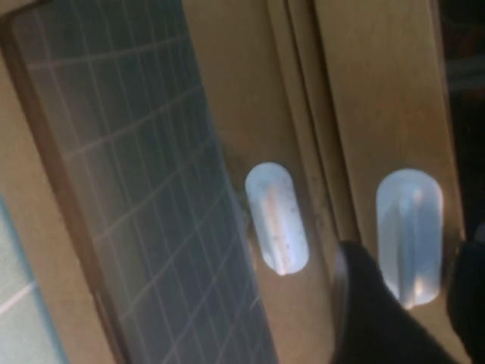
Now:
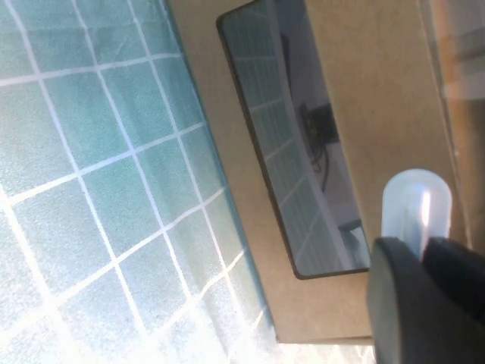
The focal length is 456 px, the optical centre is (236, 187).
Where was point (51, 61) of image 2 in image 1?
out of view
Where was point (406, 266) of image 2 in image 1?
on the gripper
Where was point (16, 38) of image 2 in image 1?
out of view
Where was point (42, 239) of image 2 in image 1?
out of view
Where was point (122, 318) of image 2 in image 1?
out of view
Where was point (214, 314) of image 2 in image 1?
out of view
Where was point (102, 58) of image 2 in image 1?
out of view
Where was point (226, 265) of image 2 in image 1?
out of view
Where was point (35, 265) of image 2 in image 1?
out of view
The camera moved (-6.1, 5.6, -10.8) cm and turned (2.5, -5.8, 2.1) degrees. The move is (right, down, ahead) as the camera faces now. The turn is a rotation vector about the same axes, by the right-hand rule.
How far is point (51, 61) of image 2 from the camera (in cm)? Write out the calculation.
In image 1: out of view, so can't triangulate
Depth by eye ~ 22.0 cm
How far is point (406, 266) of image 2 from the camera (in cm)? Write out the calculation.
In image 1: it moves with the camera, so can't triangulate
Depth by eye ~ 9.6 cm
